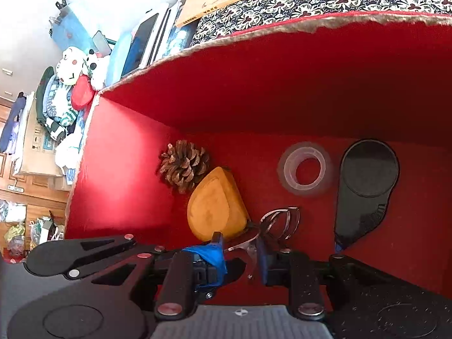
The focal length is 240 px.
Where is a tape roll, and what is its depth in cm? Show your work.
Pixel: (298, 152)
Endpoints: (299, 142), (310, 195)
Apparent size = √((310 - 299)² + (195 - 142)²) = 54 px
True size ≈ 4.1 cm
Depth = focal length × true size / apparent size = 240 × 4.1 / 54 = 18.2 cm
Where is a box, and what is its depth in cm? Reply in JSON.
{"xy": [38, 158], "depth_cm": 74.1}
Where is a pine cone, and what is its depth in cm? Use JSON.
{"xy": [184, 165], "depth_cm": 21.7}
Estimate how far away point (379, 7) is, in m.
0.172
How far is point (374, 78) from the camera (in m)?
0.090
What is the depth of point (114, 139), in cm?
20.0
